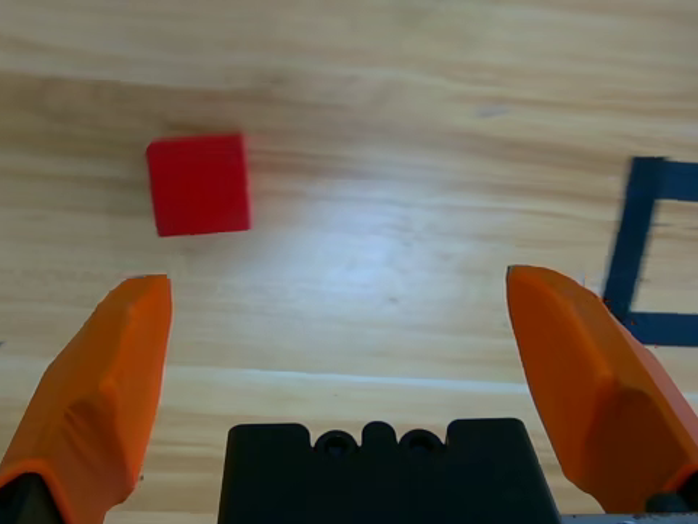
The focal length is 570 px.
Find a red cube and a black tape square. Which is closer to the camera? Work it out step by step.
Red cube: pixel (198, 174), depth ~ 23.7 cm
Black tape square: pixel (656, 179), depth ~ 29.3 cm
Depths: 23.7 < 29.3
Closer to the camera: red cube
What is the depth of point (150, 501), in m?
0.320
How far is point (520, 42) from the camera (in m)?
0.271
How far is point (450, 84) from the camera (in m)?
0.274
